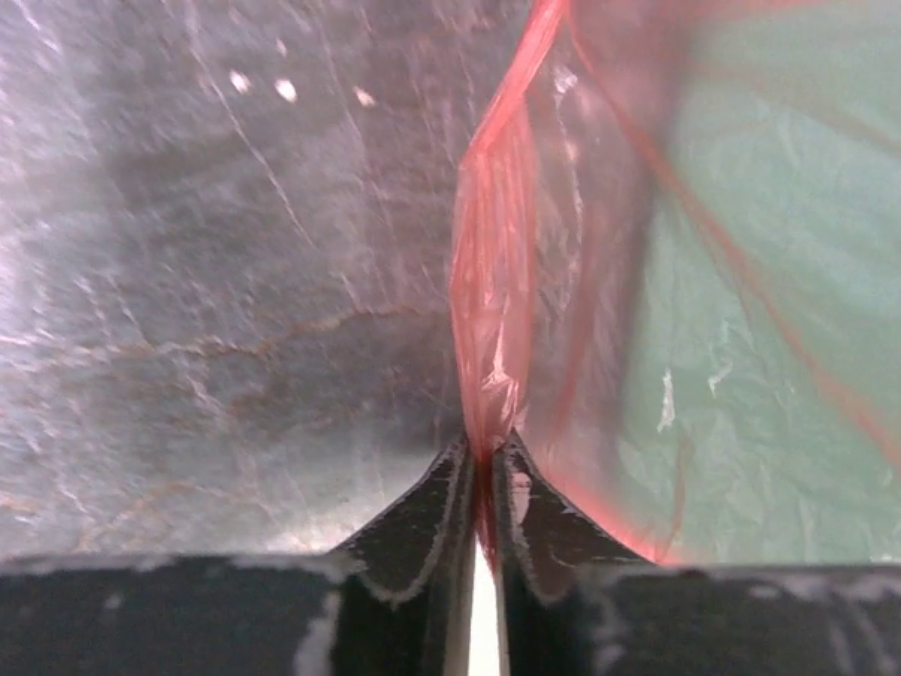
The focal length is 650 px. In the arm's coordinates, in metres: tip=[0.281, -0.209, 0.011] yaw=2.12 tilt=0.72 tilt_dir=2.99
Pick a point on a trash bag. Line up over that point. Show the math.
Trash bag: pixel (780, 290)
Where the gripper would land: (472, 434)
Offset right in the picture ~ 0.089 m
Offset up in the picture ~ 0.026 m
Picture right, in the arm's axes = (cos(yaw), sin(yaw)) = (cos(2.12), sin(2.12)) = (-0.522, 0.853)
Picture up, in the arm's axes = (-sin(yaw), cos(yaw)) = (-0.853, -0.522)
Move = offset right * picture right + offset up * picture up = 0.089 * (-0.522, 0.853) + 0.026 * (-0.853, -0.522) = (-0.069, 0.062) m
Goal = tip + move = (0.281, -0.209) + (-0.069, 0.062) = (0.212, -0.147) m
Length of the move = sqrt((-0.069)**2 + 0.062**2) = 0.093 m
Already lined up (within 0.02 m)? 0.093 >= 0.02, so no
